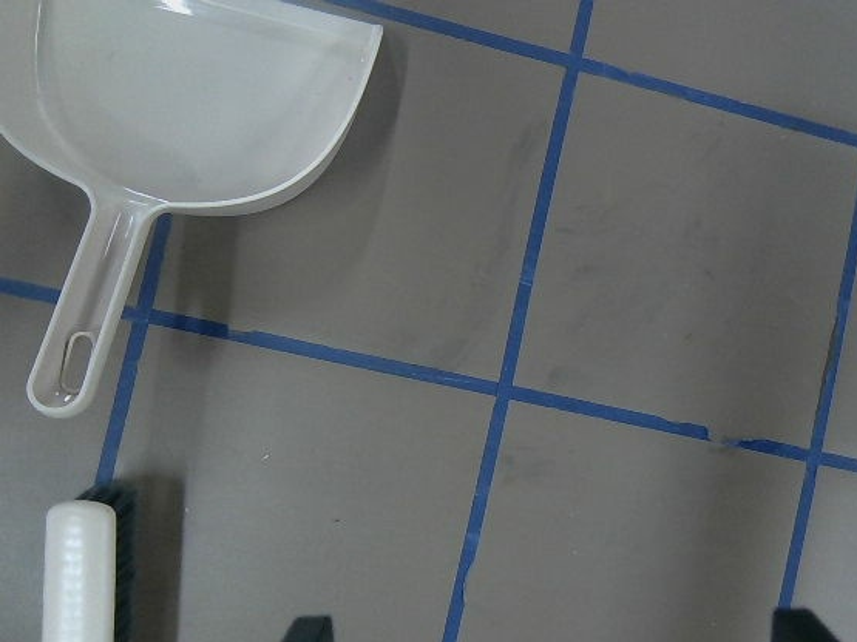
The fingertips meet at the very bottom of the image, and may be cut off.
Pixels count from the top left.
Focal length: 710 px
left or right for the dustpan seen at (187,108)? Left.
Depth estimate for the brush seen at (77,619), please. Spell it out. Forty-one centimetres.
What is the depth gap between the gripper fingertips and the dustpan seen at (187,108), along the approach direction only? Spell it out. Thirty-three centimetres.
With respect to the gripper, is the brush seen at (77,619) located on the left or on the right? Left.
